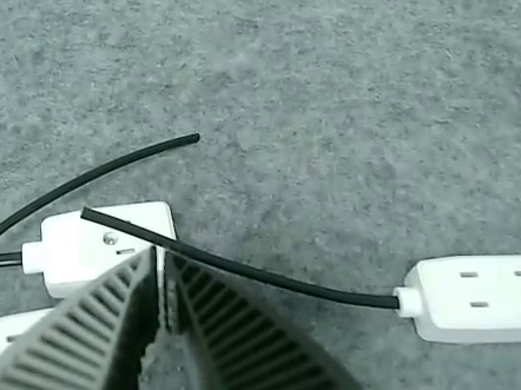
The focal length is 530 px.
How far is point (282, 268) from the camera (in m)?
0.209
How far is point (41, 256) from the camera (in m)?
0.187
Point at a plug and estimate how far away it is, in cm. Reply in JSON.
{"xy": [466, 299], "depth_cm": 19.0}
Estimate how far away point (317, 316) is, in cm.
19.5
